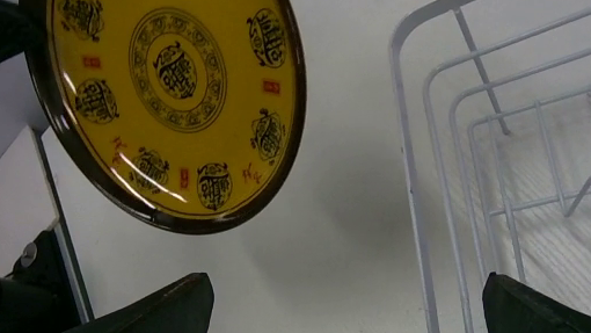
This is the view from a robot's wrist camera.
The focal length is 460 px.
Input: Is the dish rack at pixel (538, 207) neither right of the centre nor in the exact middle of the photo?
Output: no
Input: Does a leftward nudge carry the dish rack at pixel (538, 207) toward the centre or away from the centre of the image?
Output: toward the centre
